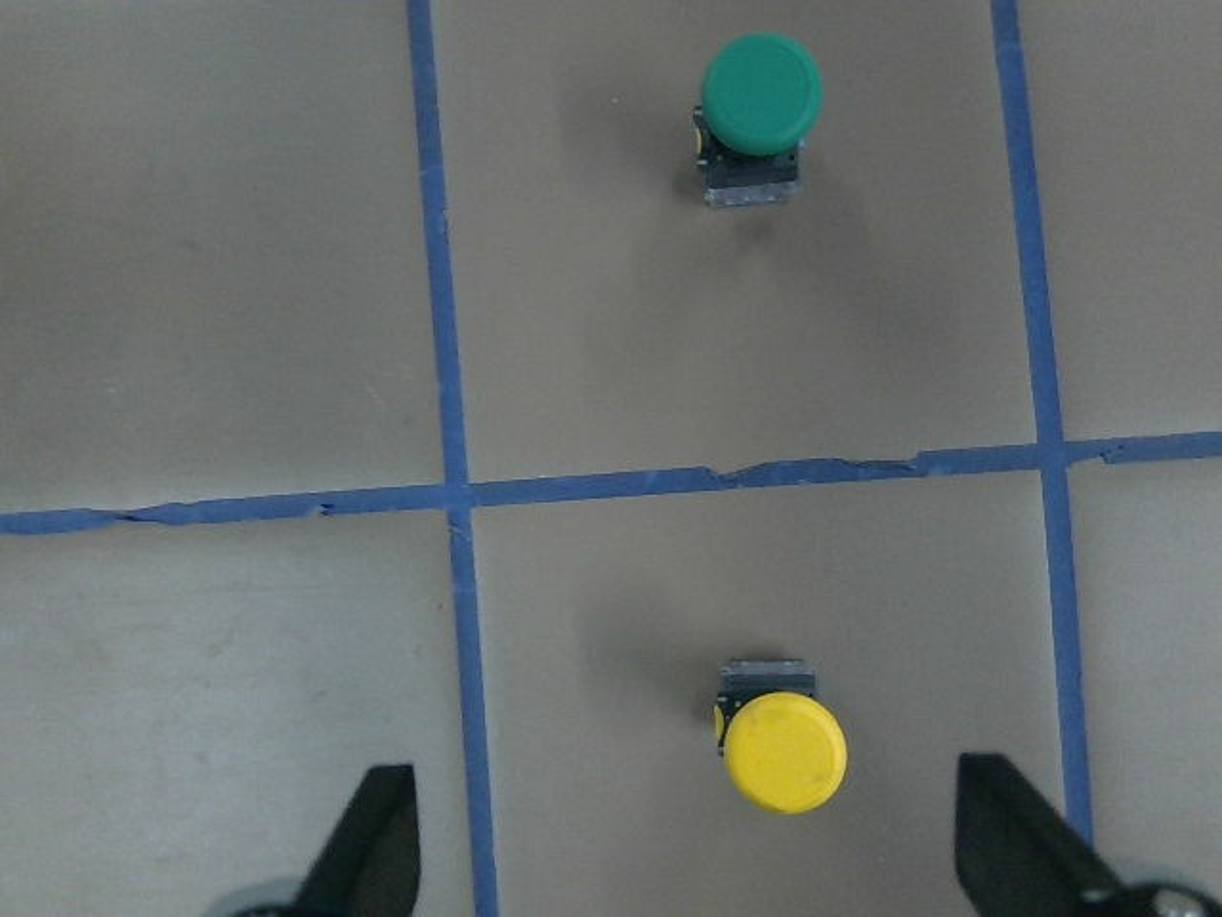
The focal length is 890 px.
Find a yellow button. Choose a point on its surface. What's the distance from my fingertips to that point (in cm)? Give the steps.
Where the fingertips would meet: pixel (680, 778), depth ≈ 16.0 cm
Yellow button: pixel (787, 749), depth ≈ 28.1 cm
Forward = object depth − fingertip depth = 28.1 − 16.0 = 12.1 cm
Right of the fingertips ≈ 4.3 cm
Down from the fingertips ≈ 3.4 cm
Total distance = √(forward² + right² + down²) = √(12.1² + 4.3² + 3.4²) = 13.3 cm
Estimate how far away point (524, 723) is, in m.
0.367
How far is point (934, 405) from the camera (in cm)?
35.2
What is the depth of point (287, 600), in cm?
37.7
